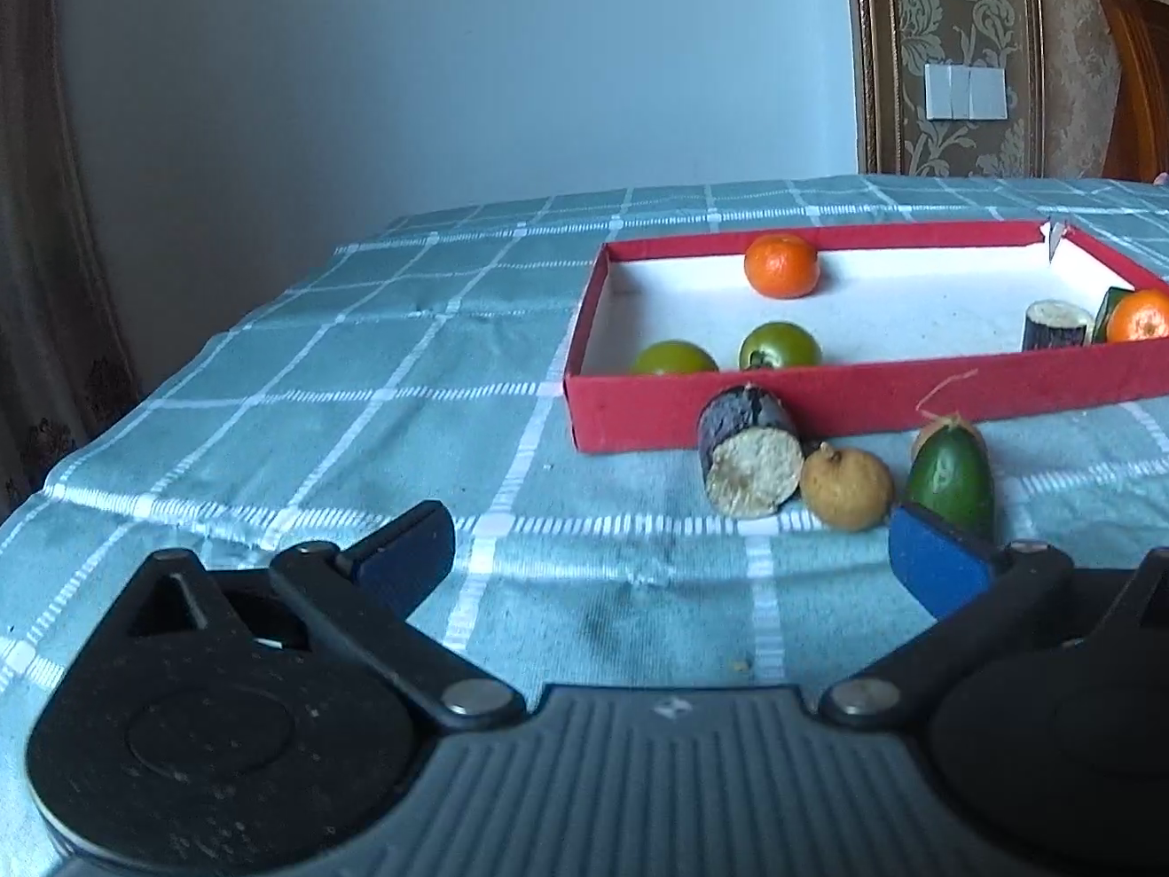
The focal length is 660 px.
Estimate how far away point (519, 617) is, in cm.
17.8
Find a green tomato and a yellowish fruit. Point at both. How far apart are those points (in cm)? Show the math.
Green tomato: at (772, 347), depth ~ 26.6 cm
Yellowish fruit: at (847, 487), depth ~ 19.5 cm
Offset in the image plane ~ 4.5 cm
Depth offset = 26.6 - 19.5 = 7.1 cm
Distance = sqrt(offset in the image plane**2 + depth offset**2) = sqrt(4.5**2 + 7.1**2) = 8.4 cm
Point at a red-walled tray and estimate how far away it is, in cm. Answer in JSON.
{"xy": [901, 291], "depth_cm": 38.7}
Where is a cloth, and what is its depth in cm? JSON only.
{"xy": [398, 379], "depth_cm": 33.4}
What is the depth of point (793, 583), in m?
0.185
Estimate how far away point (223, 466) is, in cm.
25.7
